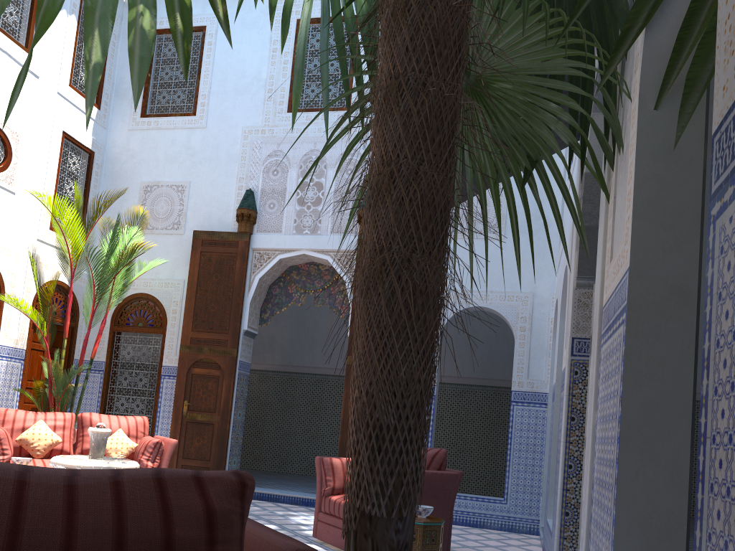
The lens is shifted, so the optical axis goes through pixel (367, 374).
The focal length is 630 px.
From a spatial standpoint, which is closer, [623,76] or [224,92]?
[623,76]

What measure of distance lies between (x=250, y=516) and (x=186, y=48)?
376 cm

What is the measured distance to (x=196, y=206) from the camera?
248 inches

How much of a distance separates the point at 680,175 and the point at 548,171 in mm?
4348

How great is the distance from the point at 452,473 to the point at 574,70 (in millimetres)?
2501

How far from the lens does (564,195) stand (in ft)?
6.97

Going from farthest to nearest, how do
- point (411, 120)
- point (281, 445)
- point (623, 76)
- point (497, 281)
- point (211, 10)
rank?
point (281, 445), point (211, 10), point (497, 281), point (623, 76), point (411, 120)

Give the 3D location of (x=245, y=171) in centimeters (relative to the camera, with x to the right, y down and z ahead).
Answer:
(-121, -200, 621)

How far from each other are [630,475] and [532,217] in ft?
14.7

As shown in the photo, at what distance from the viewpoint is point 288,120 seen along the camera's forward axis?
242 inches

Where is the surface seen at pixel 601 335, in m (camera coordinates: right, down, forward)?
(0.72, -0.12, 1.93)

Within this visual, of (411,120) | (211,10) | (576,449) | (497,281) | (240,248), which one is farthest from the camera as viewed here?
(211,10)

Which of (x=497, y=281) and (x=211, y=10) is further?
(x=211, y=10)

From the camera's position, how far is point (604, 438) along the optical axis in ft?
5.60

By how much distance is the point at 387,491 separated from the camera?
96cm

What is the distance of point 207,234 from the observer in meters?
6.10

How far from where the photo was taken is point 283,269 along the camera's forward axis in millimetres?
6249

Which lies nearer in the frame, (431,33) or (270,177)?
(431,33)

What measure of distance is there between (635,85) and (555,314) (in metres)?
3.74

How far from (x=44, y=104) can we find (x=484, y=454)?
231 inches

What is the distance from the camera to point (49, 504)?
2.78 feet

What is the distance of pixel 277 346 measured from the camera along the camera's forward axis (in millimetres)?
8398

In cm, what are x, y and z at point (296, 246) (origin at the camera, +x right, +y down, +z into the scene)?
(-68, -122, 598)
